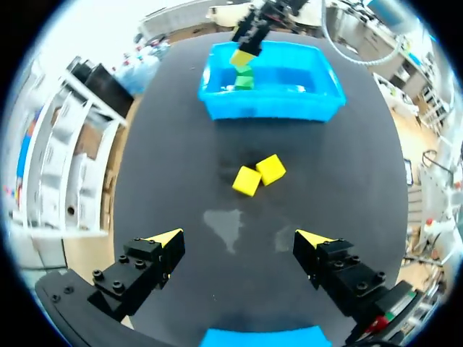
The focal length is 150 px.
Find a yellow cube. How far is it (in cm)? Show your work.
Location: (270, 168)
Edges: (265, 159), (276, 179)
Span in the image = √((276 − 265)² + (179 − 159)²) = 23 px
Actual span ≈ 3.2 cm
Depth = focal length × actual span / span in the image = 150 × 3.2 / 23 = 20.9 cm
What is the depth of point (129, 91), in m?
1.105
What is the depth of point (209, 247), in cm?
21.7
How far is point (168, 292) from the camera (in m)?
0.202
